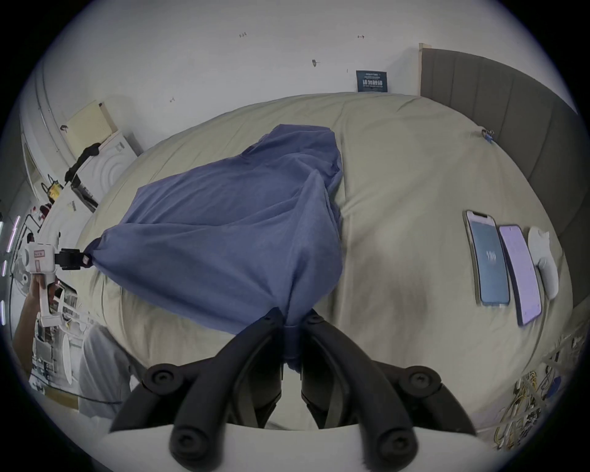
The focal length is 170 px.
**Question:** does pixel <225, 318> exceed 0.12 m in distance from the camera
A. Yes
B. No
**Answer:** A

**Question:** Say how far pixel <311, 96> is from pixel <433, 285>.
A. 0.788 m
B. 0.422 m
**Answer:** A

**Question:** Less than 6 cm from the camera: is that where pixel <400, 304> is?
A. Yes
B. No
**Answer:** B

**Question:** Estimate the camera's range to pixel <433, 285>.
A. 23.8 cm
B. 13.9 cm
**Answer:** B

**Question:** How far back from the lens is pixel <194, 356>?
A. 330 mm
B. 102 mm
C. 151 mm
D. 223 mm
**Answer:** C

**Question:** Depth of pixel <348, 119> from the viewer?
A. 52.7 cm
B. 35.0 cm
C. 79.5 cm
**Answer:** B

